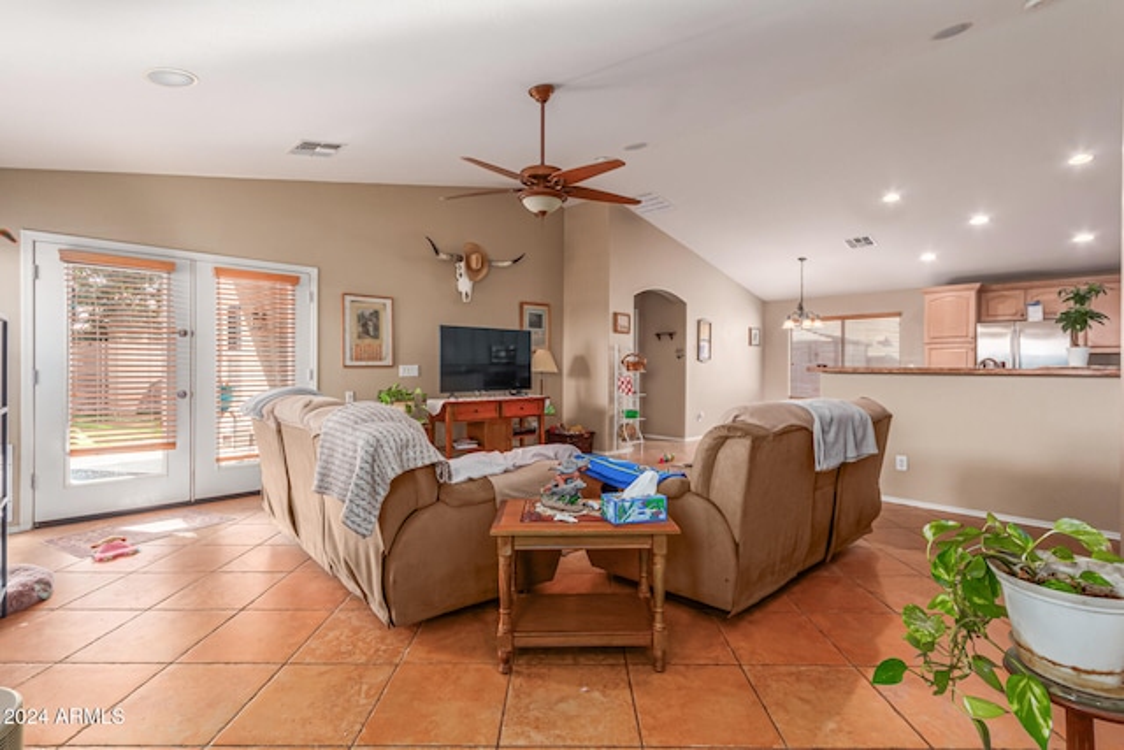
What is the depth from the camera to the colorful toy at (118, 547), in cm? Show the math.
Edge pixels: (91, 558), (137, 546)
Real span across the view: about 28.9 cm
Apparent span = sqrt((137 - 91)^2 + (558 - 546)^2) = 48 px
Focal length: about 550 px
Depth = focal length * real span / apparent span = 550 * 28.9 / 48 = 331.1 cm
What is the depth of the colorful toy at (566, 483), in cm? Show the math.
Edge pixels: (572, 455), (572, 512)
Real span across the view: about 23.2 cm
Apparent span = 512 - 455 = 57 px
Depth = focal length * real span / apparent span = 550 * 23.2 / 57 = 223.9 cm
